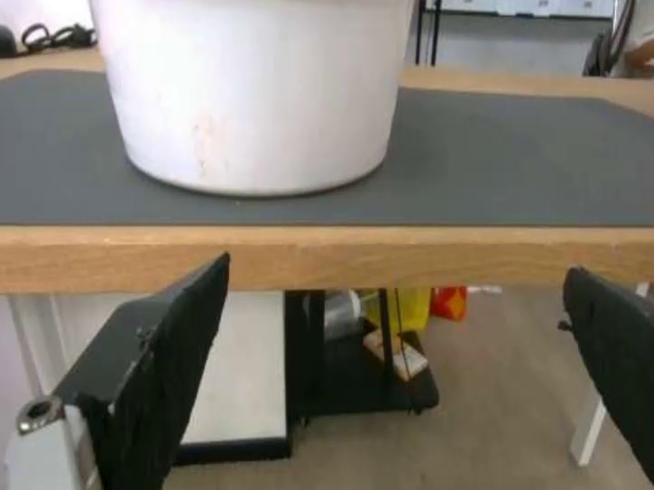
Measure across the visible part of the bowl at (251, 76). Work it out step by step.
Physical size ≈ 18.8 cm
Endpoints: (106, 76), (400, 76)
Size in the image = 400 − 106 = 294 px
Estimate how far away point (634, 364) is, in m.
0.097
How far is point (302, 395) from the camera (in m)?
1.265
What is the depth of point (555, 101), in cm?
62.3
